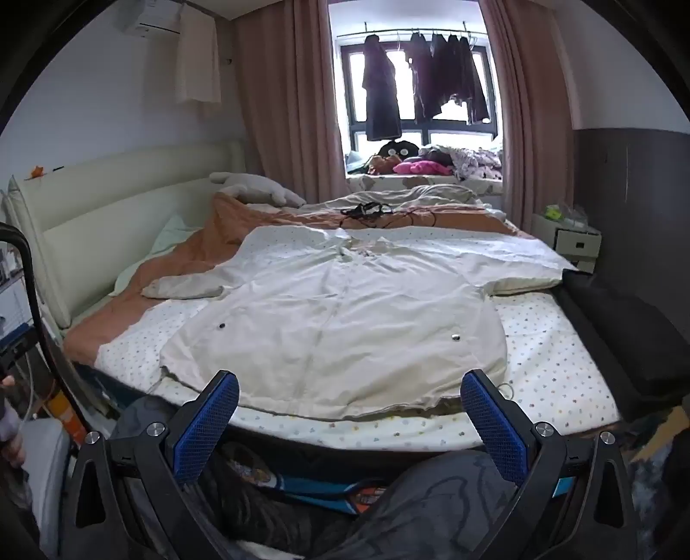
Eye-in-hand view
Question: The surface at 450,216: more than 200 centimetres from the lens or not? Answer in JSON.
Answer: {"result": false}

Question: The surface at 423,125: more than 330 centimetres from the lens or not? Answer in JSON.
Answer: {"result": false}

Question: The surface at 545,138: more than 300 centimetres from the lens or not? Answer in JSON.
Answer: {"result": false}

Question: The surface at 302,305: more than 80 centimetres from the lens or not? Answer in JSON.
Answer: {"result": false}

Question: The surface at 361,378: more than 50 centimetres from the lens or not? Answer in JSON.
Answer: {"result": false}

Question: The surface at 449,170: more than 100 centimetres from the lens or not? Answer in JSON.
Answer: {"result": true}

